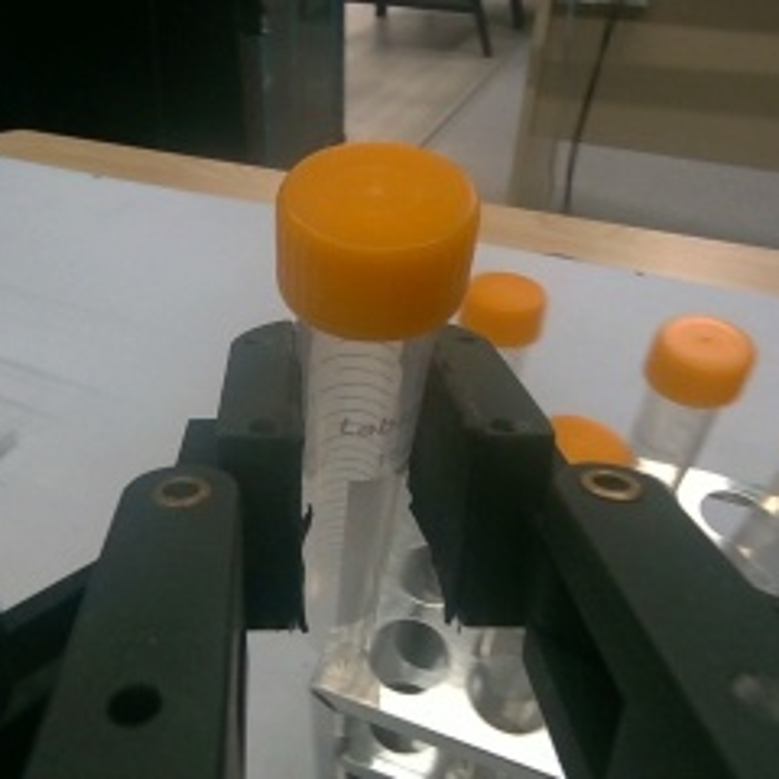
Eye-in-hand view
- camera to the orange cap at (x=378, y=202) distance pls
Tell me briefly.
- I'd say 0.061 m.
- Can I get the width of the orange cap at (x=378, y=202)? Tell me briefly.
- About 0.017 m across.
